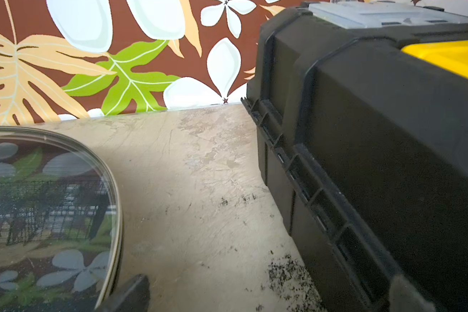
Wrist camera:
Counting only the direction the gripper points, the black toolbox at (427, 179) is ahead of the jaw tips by 1.3 cm.
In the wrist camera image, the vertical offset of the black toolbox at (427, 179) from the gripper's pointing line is 3.9 cm up.
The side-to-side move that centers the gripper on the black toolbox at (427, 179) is 5.8 cm right.
